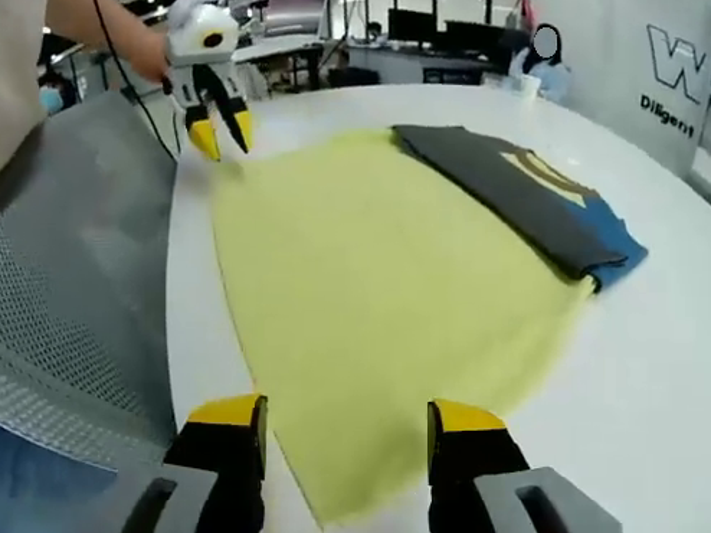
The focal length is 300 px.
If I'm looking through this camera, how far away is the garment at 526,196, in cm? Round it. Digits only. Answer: 29
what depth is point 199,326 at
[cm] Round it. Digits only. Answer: 18
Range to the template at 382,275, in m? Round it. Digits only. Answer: 0.21
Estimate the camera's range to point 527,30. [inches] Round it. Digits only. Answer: 64
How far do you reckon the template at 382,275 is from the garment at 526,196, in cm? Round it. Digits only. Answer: 20
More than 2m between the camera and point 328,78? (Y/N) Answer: Y
